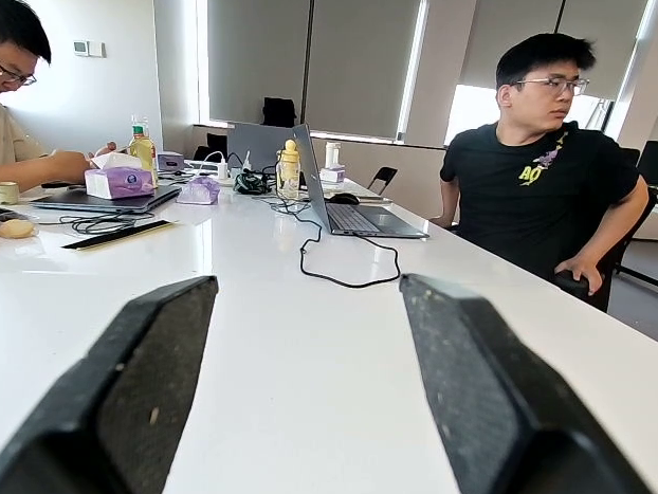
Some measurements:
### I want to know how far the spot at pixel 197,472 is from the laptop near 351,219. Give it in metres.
About 0.690 m

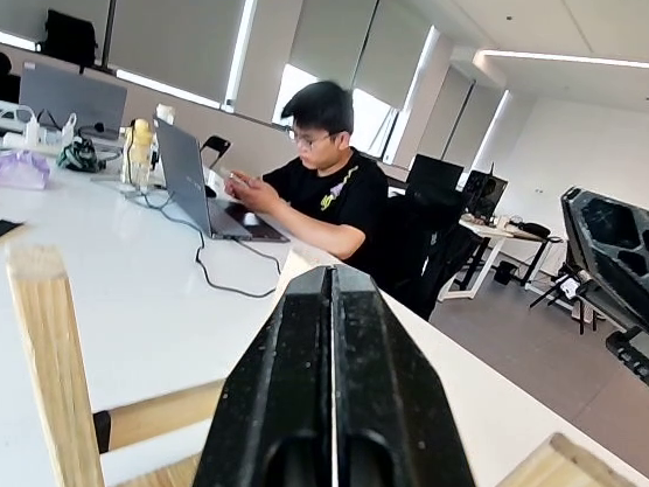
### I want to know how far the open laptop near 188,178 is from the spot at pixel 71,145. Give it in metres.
About 0.401 m

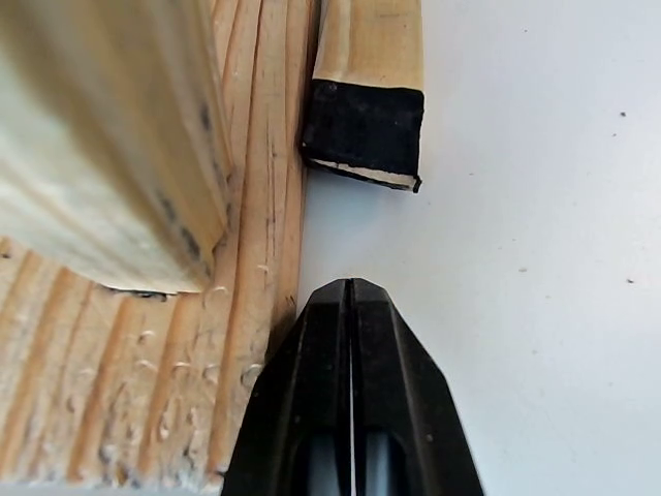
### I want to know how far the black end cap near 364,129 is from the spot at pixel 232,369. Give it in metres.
About 0.085 m

